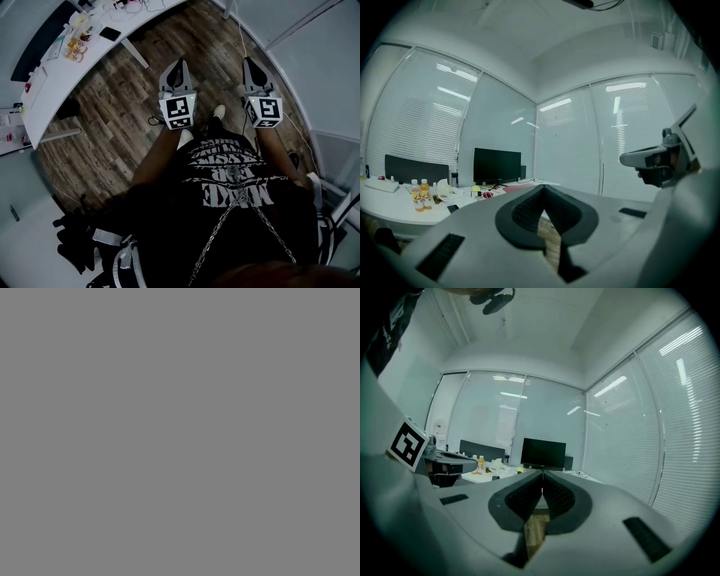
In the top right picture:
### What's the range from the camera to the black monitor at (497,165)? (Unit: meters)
0.953 m

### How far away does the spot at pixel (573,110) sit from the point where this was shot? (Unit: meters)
1.329 m

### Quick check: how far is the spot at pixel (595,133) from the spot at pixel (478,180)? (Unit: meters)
1.577 m

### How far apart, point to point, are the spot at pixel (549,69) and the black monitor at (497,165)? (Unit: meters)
2.580 m

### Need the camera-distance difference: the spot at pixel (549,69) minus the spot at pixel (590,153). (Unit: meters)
0.775 m

